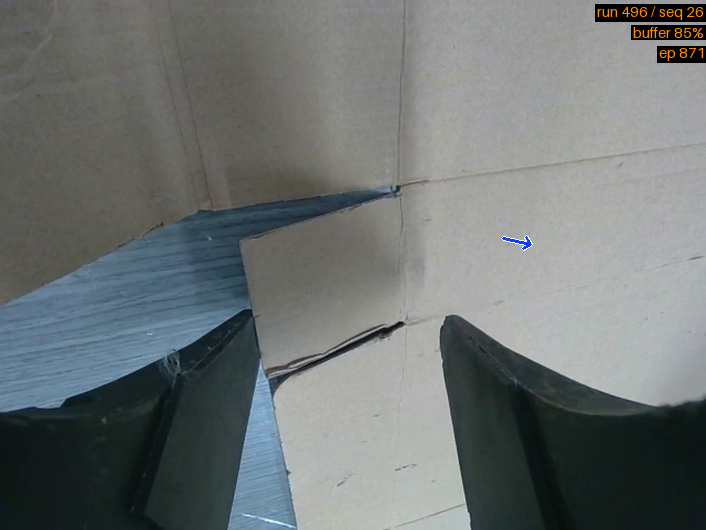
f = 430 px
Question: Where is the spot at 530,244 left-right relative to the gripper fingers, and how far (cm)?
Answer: 7.4 right

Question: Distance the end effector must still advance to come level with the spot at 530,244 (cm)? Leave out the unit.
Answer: 3.7

